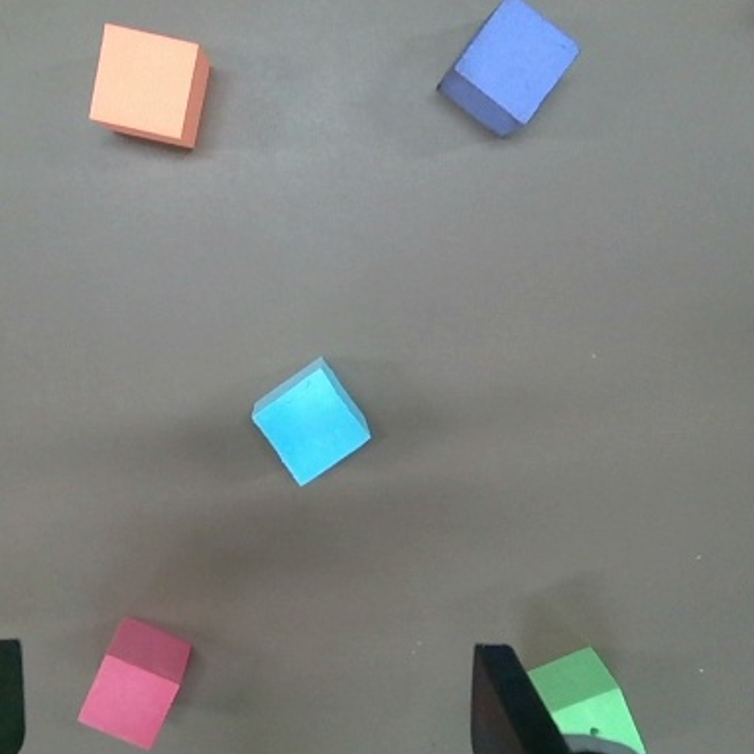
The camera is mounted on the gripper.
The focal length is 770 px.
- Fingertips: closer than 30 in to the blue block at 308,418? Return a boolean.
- True
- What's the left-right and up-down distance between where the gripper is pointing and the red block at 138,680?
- Left: 4.2 in, down: 7.7 in.
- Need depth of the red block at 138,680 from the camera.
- 21.8 in.
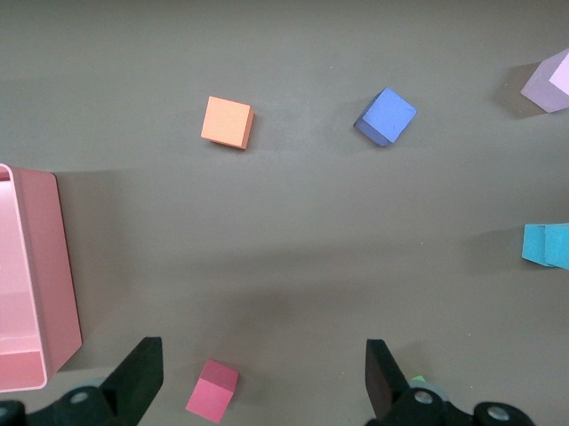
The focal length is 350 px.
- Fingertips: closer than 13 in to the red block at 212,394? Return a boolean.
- False
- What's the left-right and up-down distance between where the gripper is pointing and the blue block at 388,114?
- Right: 6.1 in, up: 7.1 in.
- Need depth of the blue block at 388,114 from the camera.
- 19.6 in.
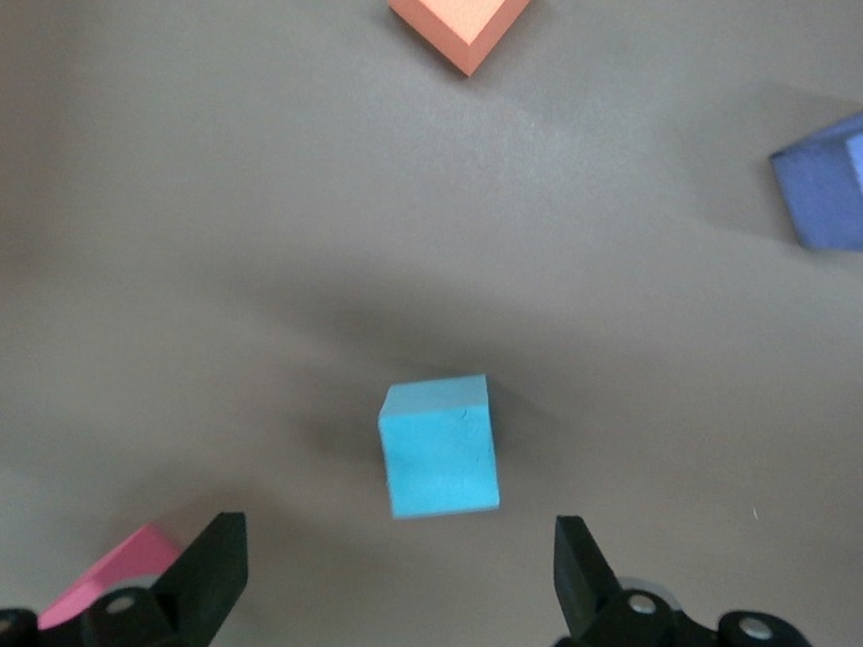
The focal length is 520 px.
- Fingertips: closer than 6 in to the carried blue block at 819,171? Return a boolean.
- False
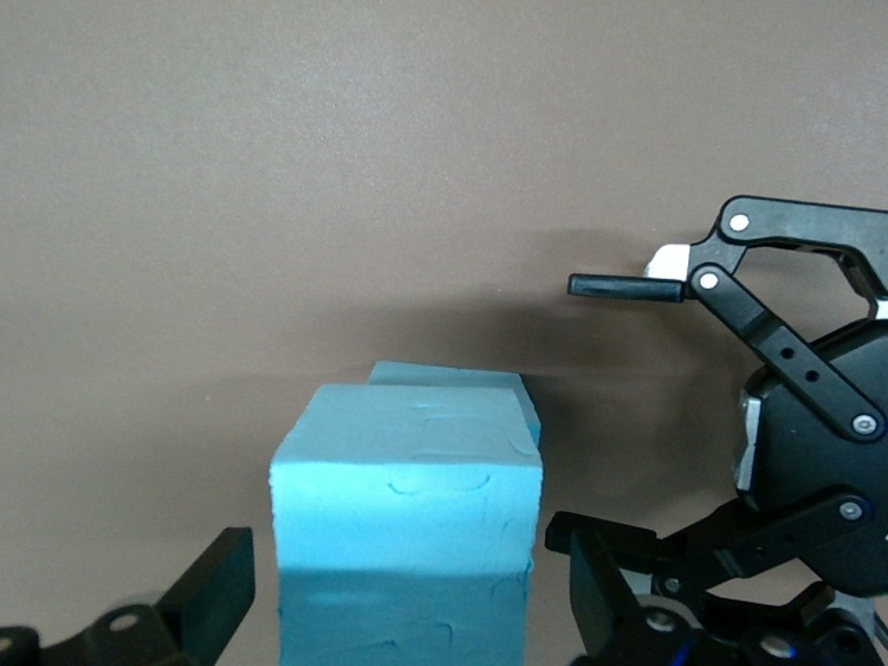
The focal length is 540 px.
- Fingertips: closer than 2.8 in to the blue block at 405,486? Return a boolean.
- True
